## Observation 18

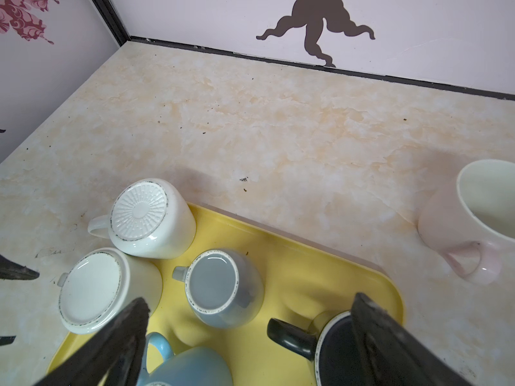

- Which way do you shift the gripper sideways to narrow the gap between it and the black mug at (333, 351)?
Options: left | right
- right
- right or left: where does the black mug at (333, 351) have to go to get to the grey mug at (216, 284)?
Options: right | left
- left
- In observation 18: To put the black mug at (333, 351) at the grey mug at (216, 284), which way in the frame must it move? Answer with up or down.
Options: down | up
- up
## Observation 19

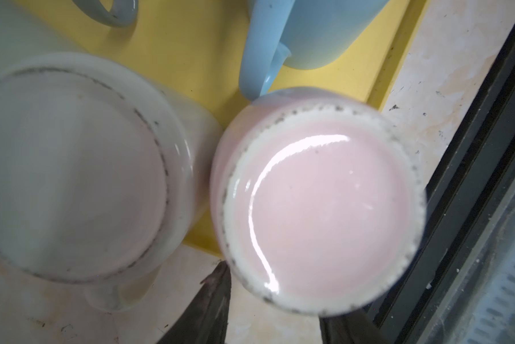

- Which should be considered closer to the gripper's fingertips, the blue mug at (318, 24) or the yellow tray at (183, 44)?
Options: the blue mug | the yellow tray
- the blue mug
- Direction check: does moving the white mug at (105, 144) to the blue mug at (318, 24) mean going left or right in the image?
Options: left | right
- right
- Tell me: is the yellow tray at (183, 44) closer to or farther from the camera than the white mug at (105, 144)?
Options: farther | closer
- farther
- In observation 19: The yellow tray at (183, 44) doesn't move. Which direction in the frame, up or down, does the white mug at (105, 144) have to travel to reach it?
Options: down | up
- up
